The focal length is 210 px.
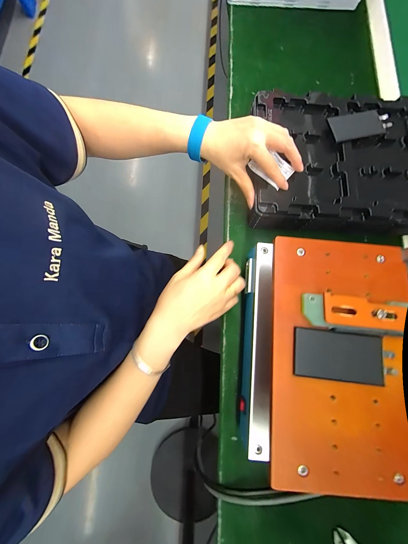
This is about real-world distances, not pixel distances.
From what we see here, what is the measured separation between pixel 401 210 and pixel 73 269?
1.390 ft

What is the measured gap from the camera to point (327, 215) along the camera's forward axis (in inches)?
11.66

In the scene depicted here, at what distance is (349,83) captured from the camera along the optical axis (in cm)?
41.3

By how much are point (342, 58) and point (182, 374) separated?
0.755 m

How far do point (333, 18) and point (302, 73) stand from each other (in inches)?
7.25

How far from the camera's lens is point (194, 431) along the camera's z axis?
964 mm

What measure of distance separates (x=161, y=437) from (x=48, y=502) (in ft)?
3.627

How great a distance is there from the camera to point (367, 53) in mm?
421

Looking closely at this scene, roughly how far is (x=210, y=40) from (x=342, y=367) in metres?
2.096

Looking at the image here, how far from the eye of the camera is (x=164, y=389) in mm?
476

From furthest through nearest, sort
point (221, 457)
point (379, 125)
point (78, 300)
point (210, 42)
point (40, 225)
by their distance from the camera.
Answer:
point (210, 42) → point (379, 125) → point (221, 457) → point (78, 300) → point (40, 225)

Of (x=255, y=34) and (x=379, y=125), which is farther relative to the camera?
(x=255, y=34)

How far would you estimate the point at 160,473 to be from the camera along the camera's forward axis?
0.962 meters

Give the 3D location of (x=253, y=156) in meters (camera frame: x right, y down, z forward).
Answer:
(0.066, -0.152, 0.273)

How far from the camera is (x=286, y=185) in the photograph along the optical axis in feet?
0.989

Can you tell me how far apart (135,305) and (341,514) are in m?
0.387

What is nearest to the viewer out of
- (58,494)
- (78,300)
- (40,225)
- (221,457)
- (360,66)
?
(40,225)

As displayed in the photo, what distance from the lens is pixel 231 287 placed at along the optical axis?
26.7 centimetres

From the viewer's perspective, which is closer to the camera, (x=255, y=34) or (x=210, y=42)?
(x=255, y=34)

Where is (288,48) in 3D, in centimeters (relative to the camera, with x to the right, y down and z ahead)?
(17.3, -45.9, 42.4)

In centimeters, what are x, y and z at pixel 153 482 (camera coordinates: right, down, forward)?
(-22.8, 96.3, 94.4)

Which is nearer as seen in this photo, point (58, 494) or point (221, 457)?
point (58, 494)

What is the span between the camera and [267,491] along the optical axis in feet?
0.848
